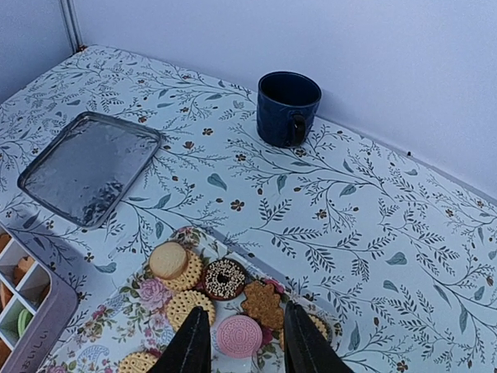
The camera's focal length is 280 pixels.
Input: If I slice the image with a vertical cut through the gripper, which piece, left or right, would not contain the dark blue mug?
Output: left
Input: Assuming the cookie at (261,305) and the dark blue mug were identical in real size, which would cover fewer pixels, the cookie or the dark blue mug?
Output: the dark blue mug
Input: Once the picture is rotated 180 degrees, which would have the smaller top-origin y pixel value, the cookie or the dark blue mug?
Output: the cookie
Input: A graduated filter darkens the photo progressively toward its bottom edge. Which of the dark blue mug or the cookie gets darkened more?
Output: the cookie
